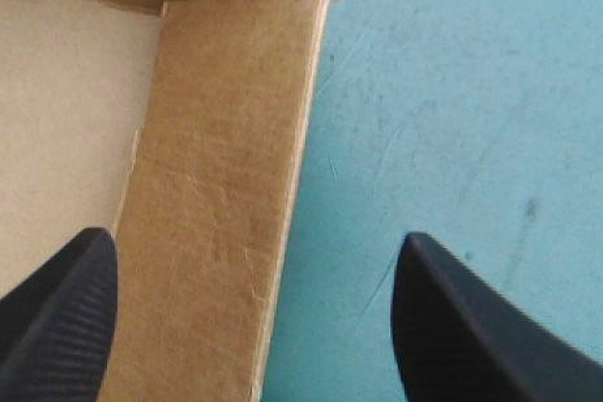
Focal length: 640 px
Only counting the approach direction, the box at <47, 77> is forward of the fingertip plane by 20 centimetres.
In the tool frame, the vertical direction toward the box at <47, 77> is down.
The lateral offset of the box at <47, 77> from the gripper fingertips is 10 centimetres left.
